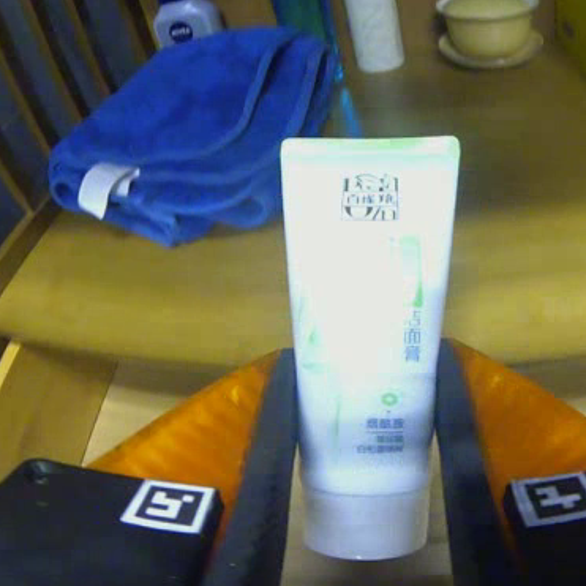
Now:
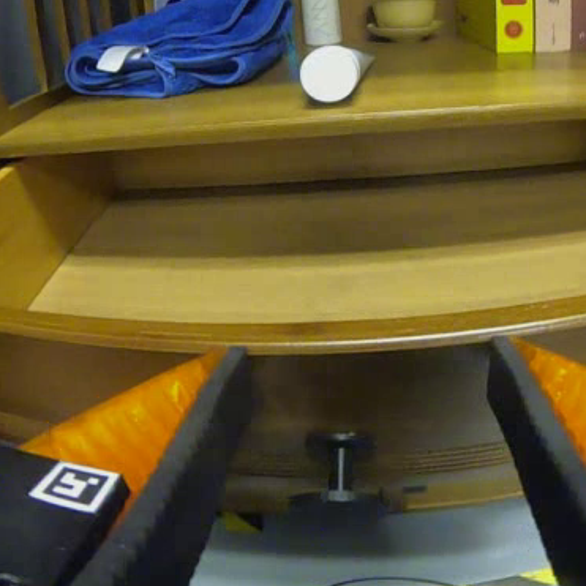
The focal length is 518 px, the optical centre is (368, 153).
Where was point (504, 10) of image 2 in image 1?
out of view
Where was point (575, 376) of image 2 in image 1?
on the gripper
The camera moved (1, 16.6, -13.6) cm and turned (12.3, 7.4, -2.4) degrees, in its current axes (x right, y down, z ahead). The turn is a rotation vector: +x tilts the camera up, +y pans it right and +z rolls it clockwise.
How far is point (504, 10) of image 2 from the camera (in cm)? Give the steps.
Same point in image 1: out of view, so can't triangulate
Estimated depth ≈ 47.0 cm
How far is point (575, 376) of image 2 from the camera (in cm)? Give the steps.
Same point in image 1: it moves with the camera, so can't triangulate
Estimated depth ≈ 11.8 cm
